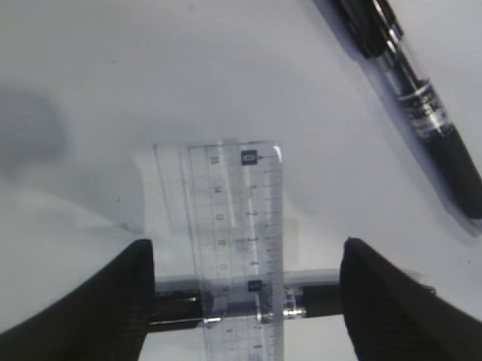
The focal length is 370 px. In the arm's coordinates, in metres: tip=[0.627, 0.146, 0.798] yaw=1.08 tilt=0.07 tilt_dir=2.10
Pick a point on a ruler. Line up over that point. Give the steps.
Ruler: pixel (237, 226)
Spot straight below the gripper: (245, 232)
Error right in the image ≈ -0.002 m
Error up in the image ≈ 0.002 m
Image right, in the arm's axes = (cos(yaw), sin(yaw)) = (cos(1.08), sin(1.08)) = (0.471, 0.882)
Image up, in the arm's axes = (-sin(yaw), cos(yaw)) = (-0.882, 0.471)
Move = error right · image right + error up · image up = -0.002 · (0.471, 0.882) + 0.002 · (-0.882, 0.471) = (-0.003, -0.001) m
New position = tip + move = (0.627, 0.146) + (-0.003, -0.001) = (0.624, 0.145) m
Distance to move = √((-0.003)² + (-0.001)²) = 0.003 m
Lined up before the move (within 0.02 m)? 0.003 < 0.02, so yes
